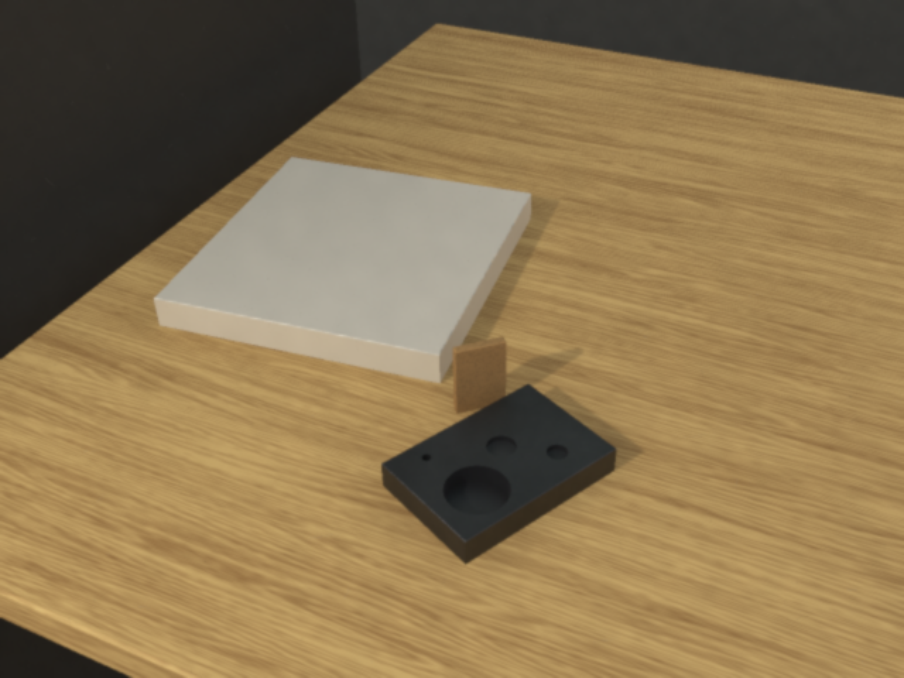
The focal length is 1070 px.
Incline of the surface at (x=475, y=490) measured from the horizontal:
0°
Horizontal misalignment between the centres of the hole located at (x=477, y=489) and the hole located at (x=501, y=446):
1.6 inches
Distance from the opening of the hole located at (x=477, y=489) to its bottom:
0.5 inches
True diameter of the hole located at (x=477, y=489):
1.6 inches
